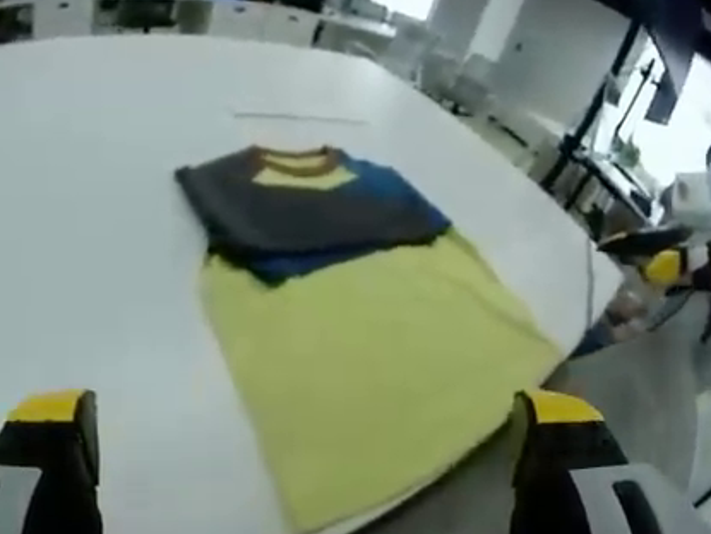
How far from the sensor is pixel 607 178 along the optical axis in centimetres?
78.2

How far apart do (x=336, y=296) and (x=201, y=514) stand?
0.734ft

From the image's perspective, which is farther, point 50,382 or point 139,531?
point 50,382

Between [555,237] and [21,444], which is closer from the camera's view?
[21,444]

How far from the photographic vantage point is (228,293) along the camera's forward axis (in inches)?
11.52

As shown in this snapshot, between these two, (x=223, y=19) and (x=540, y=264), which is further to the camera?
(x=223, y=19)

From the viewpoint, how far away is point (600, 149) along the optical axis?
0.85 meters

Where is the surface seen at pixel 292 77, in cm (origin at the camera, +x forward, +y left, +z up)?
(78.1, 14.2, 45.5)

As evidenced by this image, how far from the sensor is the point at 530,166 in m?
2.22

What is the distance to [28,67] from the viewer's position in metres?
0.45

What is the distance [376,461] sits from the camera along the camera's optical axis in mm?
241

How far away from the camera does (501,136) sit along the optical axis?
4694 mm

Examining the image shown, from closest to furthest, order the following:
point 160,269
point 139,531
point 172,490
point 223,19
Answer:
1. point 139,531
2. point 172,490
3. point 160,269
4. point 223,19

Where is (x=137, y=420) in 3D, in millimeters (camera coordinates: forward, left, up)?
(194, 139, -105)

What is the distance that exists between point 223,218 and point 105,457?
0.790 feet

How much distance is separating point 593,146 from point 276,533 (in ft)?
3.48

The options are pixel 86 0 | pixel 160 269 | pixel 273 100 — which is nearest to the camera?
pixel 160 269

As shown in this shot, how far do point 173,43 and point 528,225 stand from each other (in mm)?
972

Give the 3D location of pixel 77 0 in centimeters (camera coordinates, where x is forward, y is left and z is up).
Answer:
(119.5, 154.7, 154.5)

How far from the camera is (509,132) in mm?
4811

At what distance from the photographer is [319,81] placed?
825 millimetres

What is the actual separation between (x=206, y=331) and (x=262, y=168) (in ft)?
0.83

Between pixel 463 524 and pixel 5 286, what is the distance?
1.412ft
